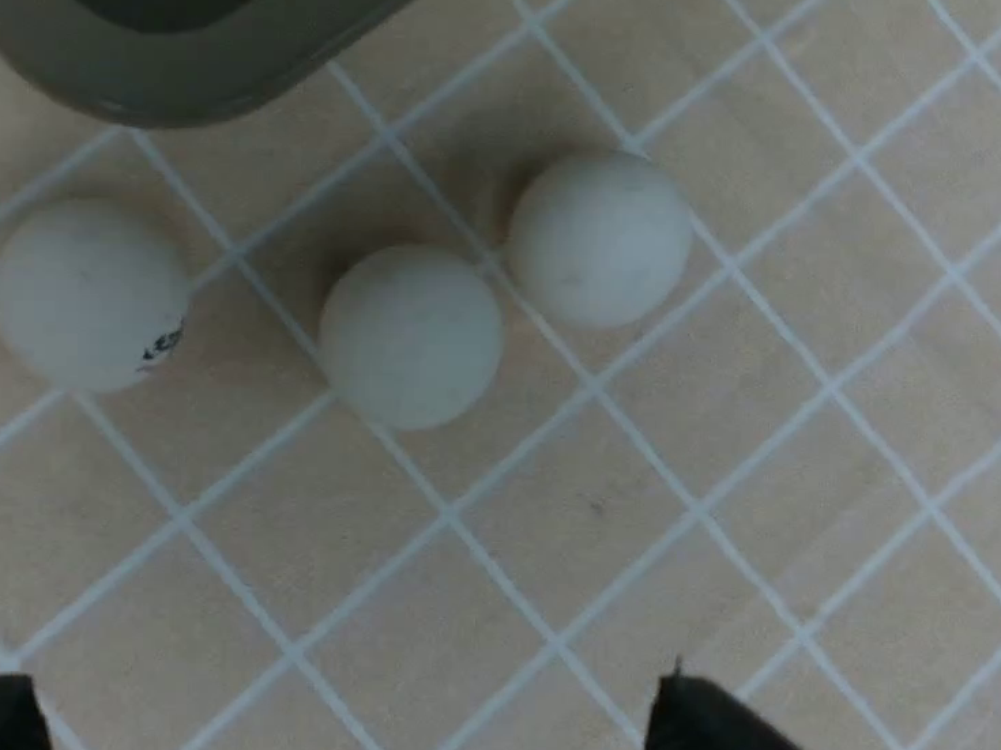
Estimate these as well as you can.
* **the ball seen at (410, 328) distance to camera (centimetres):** 25.4
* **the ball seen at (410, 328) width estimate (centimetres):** 3.9
